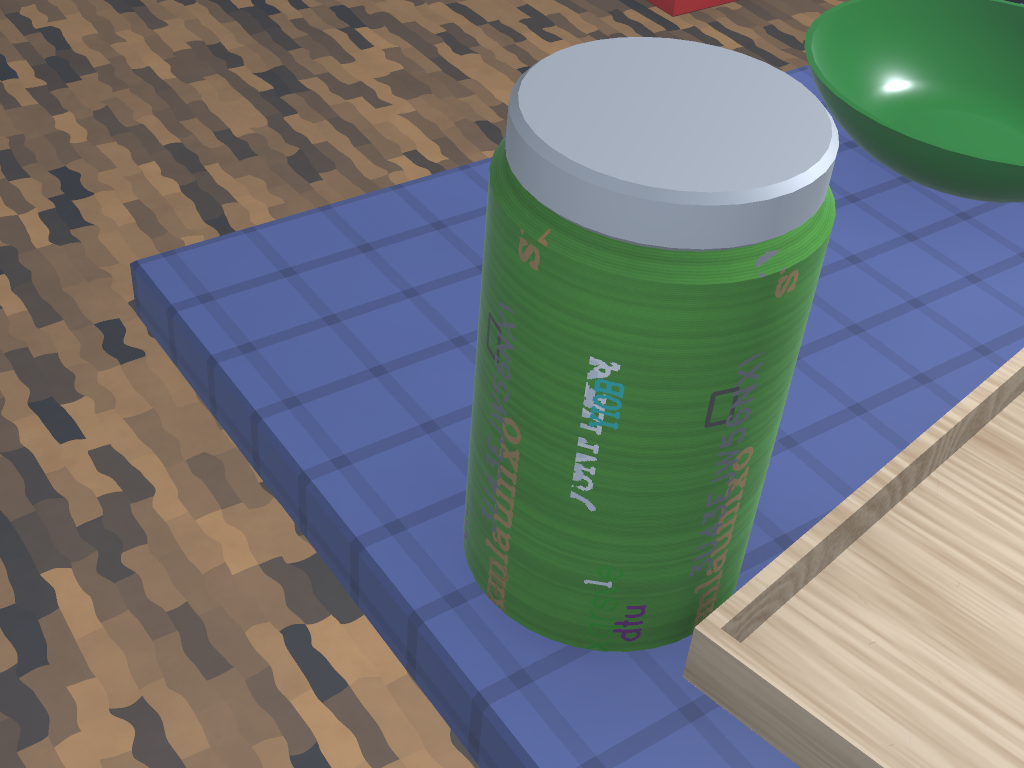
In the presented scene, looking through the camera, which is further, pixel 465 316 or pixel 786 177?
pixel 465 316

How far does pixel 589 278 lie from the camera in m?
0.30

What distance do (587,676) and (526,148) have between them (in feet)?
0.50

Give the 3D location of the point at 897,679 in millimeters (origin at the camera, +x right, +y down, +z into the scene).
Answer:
(106, 81, 372)

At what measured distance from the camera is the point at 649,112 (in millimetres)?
308

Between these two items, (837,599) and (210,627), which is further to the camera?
(210,627)

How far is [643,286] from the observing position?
29.3 cm

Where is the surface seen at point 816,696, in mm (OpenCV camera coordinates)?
(82, 84, 366)

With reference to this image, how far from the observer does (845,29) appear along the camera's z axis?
627mm

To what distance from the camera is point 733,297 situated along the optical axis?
0.973 ft

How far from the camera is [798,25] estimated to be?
2.39m

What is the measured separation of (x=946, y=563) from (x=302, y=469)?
199 mm

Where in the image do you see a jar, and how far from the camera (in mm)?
(638, 331), 301 mm

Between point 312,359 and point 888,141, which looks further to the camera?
point 888,141

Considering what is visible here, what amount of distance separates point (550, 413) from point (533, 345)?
0.02 metres

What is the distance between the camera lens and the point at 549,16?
7.681 feet

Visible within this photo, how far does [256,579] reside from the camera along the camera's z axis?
1.32 m

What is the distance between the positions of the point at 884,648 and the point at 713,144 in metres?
0.16
